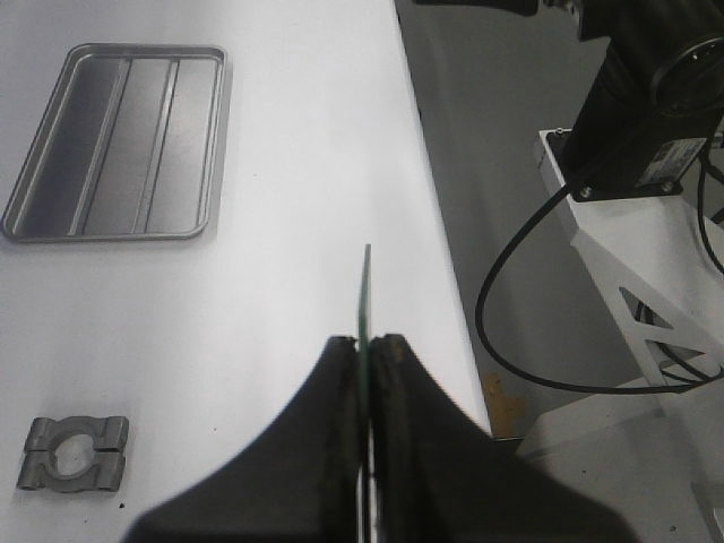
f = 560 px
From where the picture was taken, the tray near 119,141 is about 46 cm away.
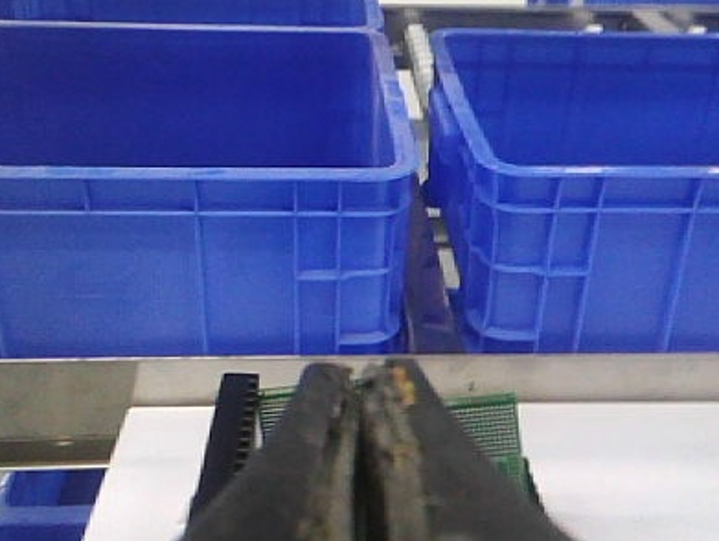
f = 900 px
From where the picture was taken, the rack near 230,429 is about 45 cm away.
